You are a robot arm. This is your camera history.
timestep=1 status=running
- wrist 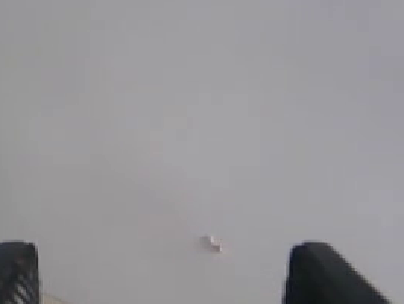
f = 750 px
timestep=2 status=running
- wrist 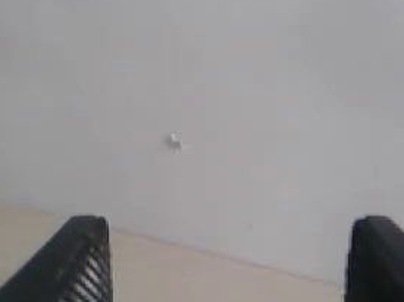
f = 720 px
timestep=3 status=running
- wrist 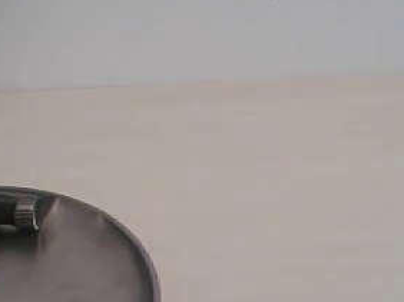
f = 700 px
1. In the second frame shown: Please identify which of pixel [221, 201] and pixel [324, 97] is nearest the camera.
Pixel [324, 97].
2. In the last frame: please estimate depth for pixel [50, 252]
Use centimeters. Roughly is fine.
44 cm.
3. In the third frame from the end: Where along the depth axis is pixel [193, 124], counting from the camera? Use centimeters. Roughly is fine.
62 cm.
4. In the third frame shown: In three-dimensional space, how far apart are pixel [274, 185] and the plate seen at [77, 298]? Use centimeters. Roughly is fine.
19 cm.
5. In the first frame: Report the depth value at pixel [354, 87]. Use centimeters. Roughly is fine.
54 cm.
